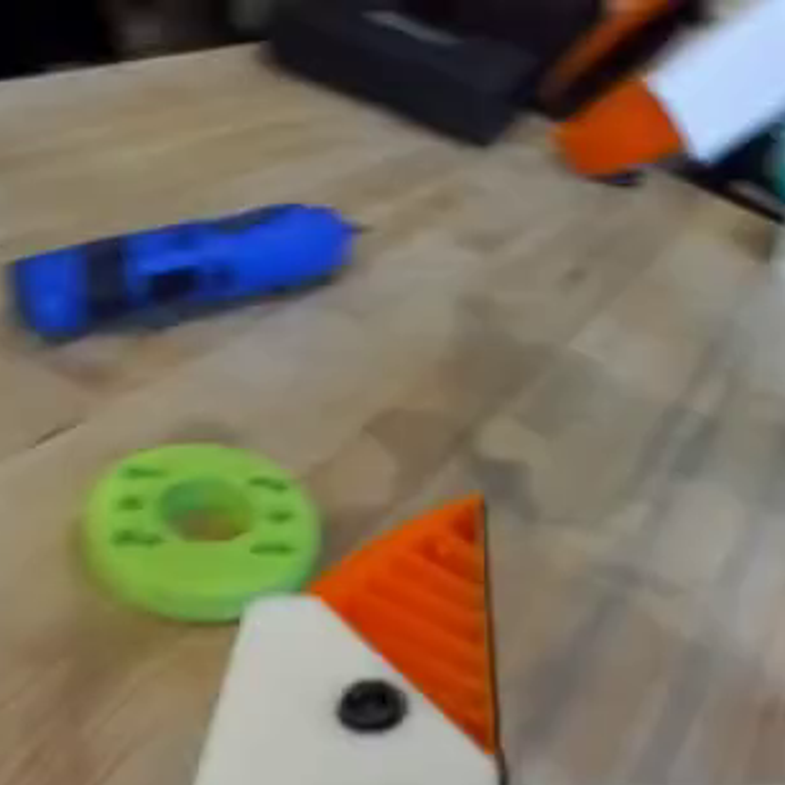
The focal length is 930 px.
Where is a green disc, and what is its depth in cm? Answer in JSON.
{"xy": [202, 513], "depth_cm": 38.7}
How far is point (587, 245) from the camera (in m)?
0.75
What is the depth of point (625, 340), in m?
0.64
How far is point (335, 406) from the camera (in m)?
0.48
